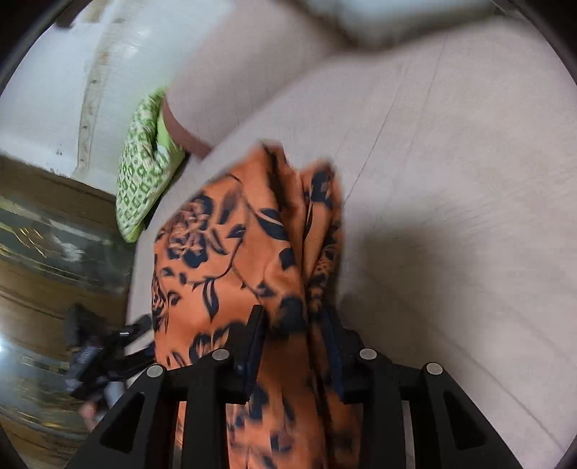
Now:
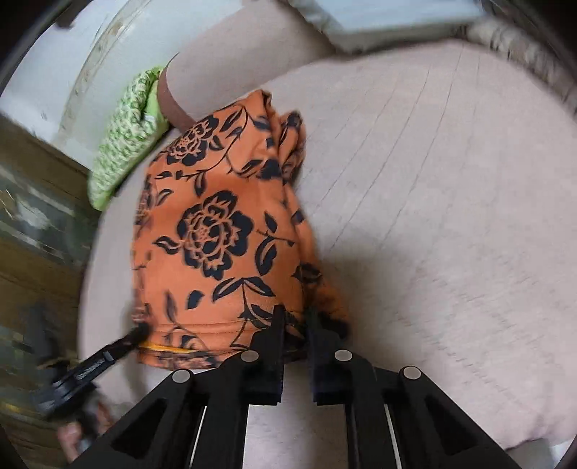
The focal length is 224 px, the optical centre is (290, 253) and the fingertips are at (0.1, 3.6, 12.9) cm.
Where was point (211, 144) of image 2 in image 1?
[211, 242]
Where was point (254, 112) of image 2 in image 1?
[257, 201]
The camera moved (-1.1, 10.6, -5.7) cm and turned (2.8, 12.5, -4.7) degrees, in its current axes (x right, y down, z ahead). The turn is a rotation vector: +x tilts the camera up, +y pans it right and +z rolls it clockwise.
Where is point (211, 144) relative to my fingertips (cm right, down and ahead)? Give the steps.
Same point in image 1: (211, 242)
Lens distortion: too large to triangulate
Depth by eye ≈ 19.4 cm
Right of the camera ≈ -7.9 cm
Down from the camera ≈ -10.9 cm
From the fingertips = (right, down, depth) − fingertips = (-7.9, -10.9, 19.4) − (0.1, 3.6, 12.9) = (-8.0, -14.5, 6.5) cm
Would the fingertips close on that exact spot? no
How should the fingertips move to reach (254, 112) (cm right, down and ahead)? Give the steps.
Same point in image 1: (257, 201)
Lens distortion: too large to triangulate
Depth by eye ≈ 17.9 cm
Right of the camera ≈ -3.4 cm
Down from the camera ≈ -13.4 cm
From the fingertips = (right, down, depth) − fingertips = (-3.4, -13.4, 17.9) − (0.1, 3.6, 12.9) = (-3.5, -17.0, 5.0) cm
Would the fingertips close on that exact spot? no
